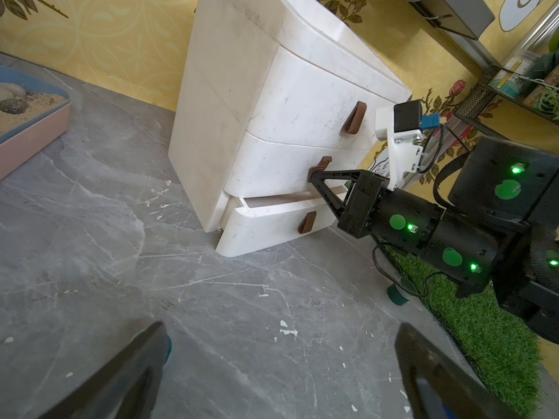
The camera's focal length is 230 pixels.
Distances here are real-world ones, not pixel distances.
Query: Pixel (428, 277) to pixel (156, 149), how far?
Result: It comes to 21.9 inches.
Query: Quick one: pixel (524, 393) or pixel (295, 310), which is farther out from the camera?
Result: It would be pixel (524, 393).
Query: Need depth of pixel (223, 185) from the camera.
Result: 10.9 inches from the camera.
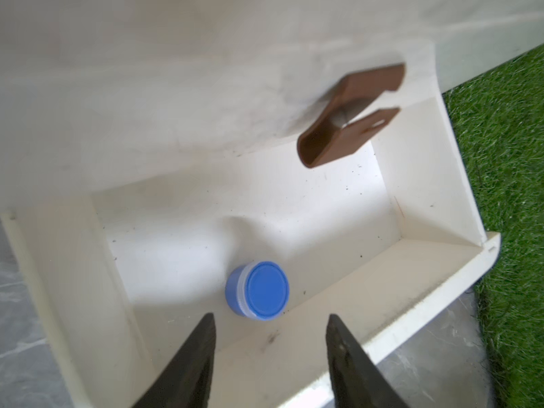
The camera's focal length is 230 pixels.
Query: Pixel (184, 297) to pixel (48, 354), how far?
Result: It comes to 3.3 inches.
Query: Quick one: pixel (197, 361) or pixel (184, 297), which is farther out from the camera?
Result: It would be pixel (184, 297).
Query: Need depth of pixel (453, 374) from the camera.
Result: 9.9 inches from the camera.
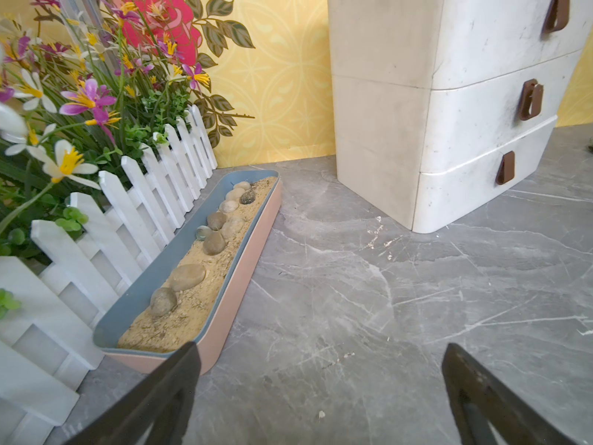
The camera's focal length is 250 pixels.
Query: Pixel (417, 346) to pixel (150, 315), how far?
Result: It comes to 9.2 inches.
Query: Quick one: pixel (417, 346) or pixel (233, 237), which is farther out from the camera?
Result: It would be pixel (233, 237).
Query: Need depth of pixel (150, 315) from the camera.
Result: 9.4 inches from the camera.
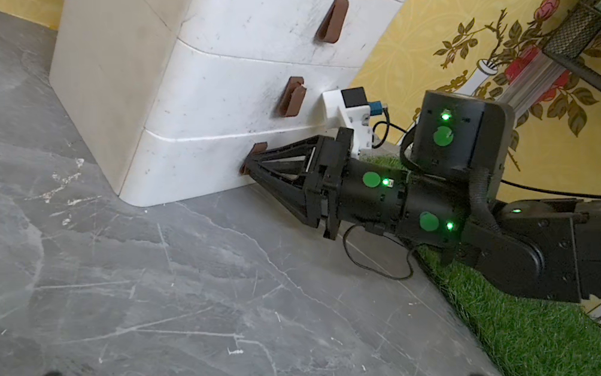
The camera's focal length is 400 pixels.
Query: Pixel (315, 103) to pixel (325, 175), how far?
Result: It comes to 3.8 inches.
Query: Quick one: pixel (315, 103) or pixel (325, 175), which is farther out from the camera?
Result: It would be pixel (315, 103).
Query: Need depth of pixel (485, 186) from the camera.
Result: 13.9 inches from the camera.
